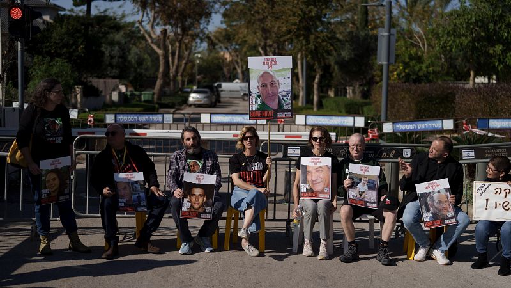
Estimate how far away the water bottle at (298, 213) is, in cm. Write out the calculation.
Edge pixels: (300, 204), (294, 225)
Physical span ~ 24.7 cm
Apparent span = sqrt((300 - 294)**2 + (225 - 204)**2) = 22 px
Focal length ~ 640 px
Distance = focal length * physical span / apparent span = 640 * 24.7 / 22 = 718.5 cm
